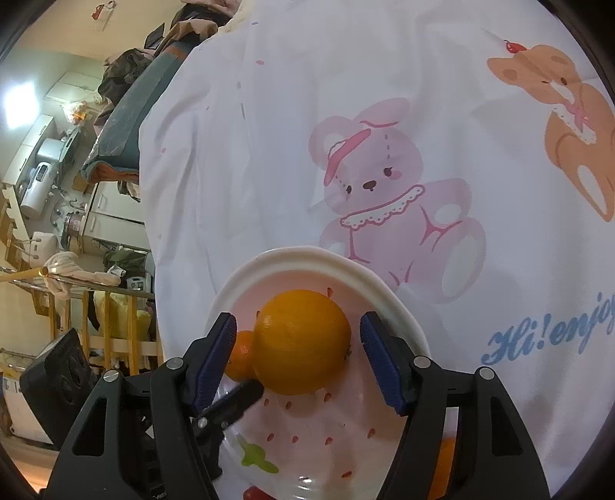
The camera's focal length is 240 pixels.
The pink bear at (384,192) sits 133mm from the camera.
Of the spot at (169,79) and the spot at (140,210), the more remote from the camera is the spot at (140,210).
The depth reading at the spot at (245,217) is 215mm.
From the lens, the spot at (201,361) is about 78mm away.
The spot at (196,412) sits 61mm from the camera.
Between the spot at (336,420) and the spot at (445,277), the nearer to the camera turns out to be the spot at (445,277).
